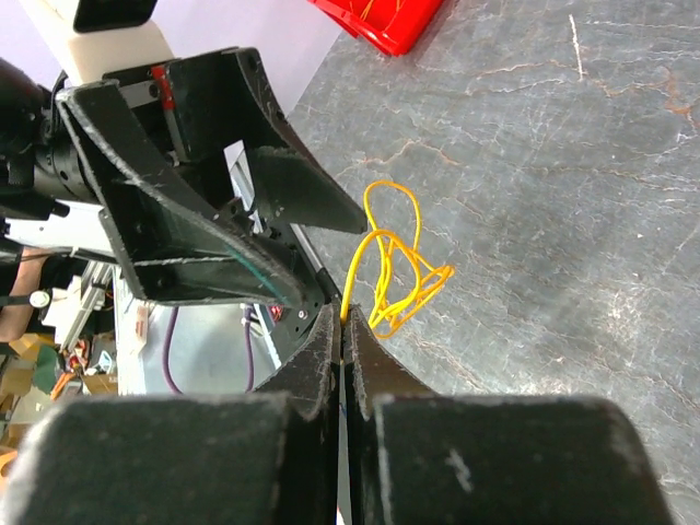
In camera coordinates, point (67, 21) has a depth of 17.9cm.
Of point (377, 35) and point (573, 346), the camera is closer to point (573, 346).
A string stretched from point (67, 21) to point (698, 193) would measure 34.7cm.
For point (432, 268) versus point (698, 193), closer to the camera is point (698, 193).
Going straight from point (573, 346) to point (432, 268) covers 12.9cm.
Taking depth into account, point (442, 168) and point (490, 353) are 18.2cm apart.
